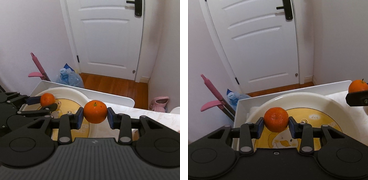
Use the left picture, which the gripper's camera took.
(1) Need depth of the point at (43, 61) from the camera. (Unit: centimeters)
Solution: 85.8
(2) I'm trying to figure out if the closed white door at (107, 34) or the point at (122, 109) is closer to the camera. Which?
Solution: point at (122, 109)
(3) Range to the patterned tabletop at (169, 117)? (Unit: centimeters)
Solution: 19.8
(4) Answer this for the image: the point at (158, 63) closer to the camera than the point at (127, 70)?
Solution: Yes.
(5) Tell me if the point at (6, 69) is beyond 100 centimeters from the camera.
Solution: No.
(6) the camera and the point at (60, 127) less than 20 centimeters apart?
Solution: Yes.
(7) Along the viewing direction, how far away is the point at (30, 134)? (Unit: centimeters)
Solution: 5.7
